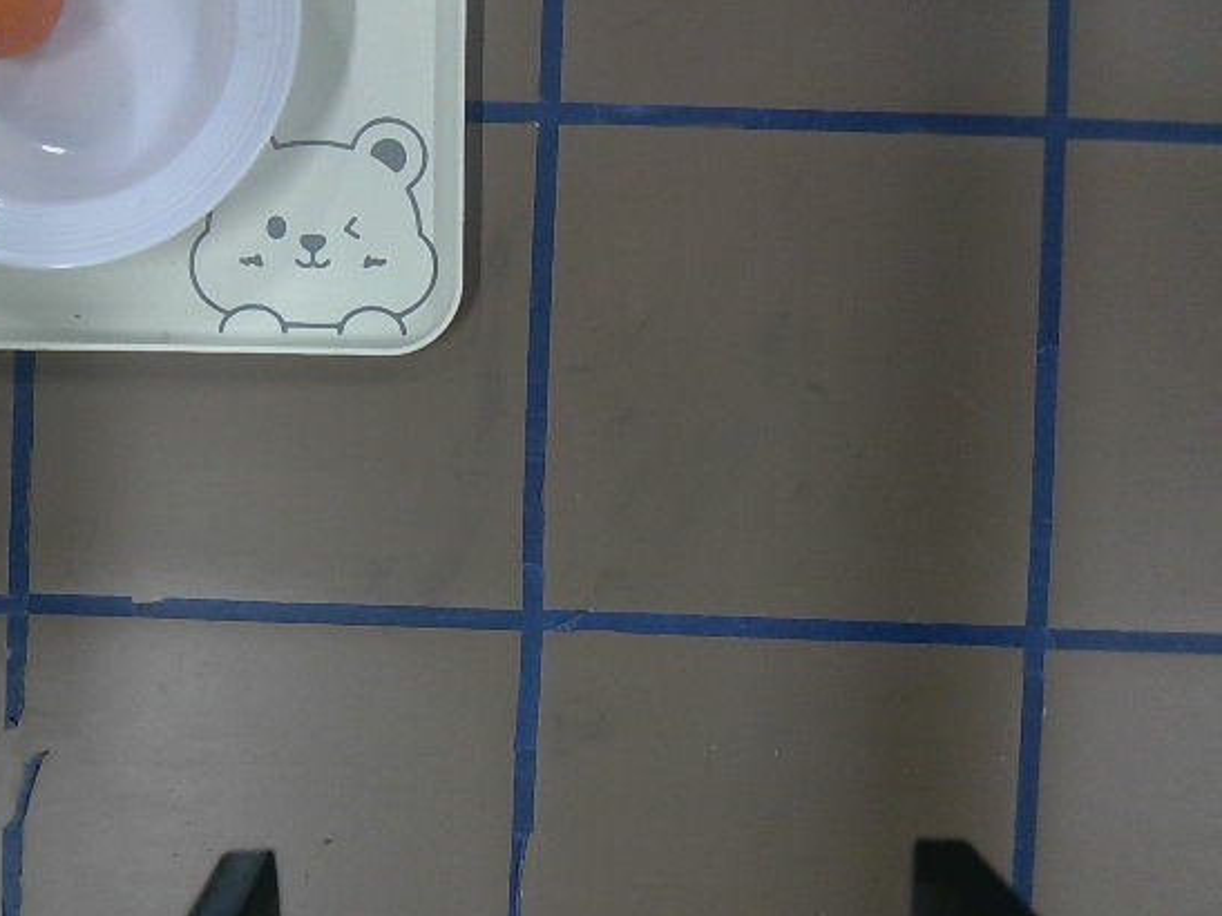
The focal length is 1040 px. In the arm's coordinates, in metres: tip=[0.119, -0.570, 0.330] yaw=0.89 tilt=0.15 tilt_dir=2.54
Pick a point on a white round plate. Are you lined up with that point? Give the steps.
White round plate: at (72, 153)
Going straight down, the gripper lands at: (549, 640)
Gap right in the picture ~ -0.218 m
Gap up in the picture ~ 0.234 m
Picture right, in the arm's axes = (cos(yaw), sin(yaw)) = (cos(0.89), sin(0.89)) = (0.629, 0.777)
Picture up, in the arm's axes = (-sin(yaw), cos(yaw)) = (-0.777, 0.629)
Move = gap right * picture right + gap up * picture up = -0.218 * (0.629, 0.777) + 0.234 * (-0.777, 0.629) = (-0.319, -0.022) m
Goal = tip + move = (0.119, -0.570) + (-0.319, -0.022) = (-0.200, -0.592) m
Distance to move = sqrt((-0.319)**2 + (-0.022)**2) = 0.320 m
Lined up (within 0.02 m)? 0.320 >= 0.02, so no
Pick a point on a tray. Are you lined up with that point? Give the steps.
Tray: at (331, 253)
Going straight down, the gripper lands at: (549, 640)
Gap right in the picture ~ -0.098 m
Gap up in the picture ~ 0.184 m
Picture right, in the arm's axes = (cos(yaw), sin(yaw)) = (cos(0.89), sin(0.89)) = (0.629, 0.777)
Picture up, in the arm's axes = (-sin(yaw), cos(yaw)) = (-0.777, 0.629)
Move = gap right * picture right + gap up * picture up = -0.098 * (0.629, 0.777) + 0.184 * (-0.777, 0.629) = (-0.205, 0.040) m
Goal = tip + move = (0.119, -0.570) + (-0.205, 0.040) = (-0.086, -0.530) m
Distance to move = sqrt((-0.205)**2 + 0.040**2) = 0.209 m
Lined up (within 0.02 m)? 0.209 >= 0.02, so no
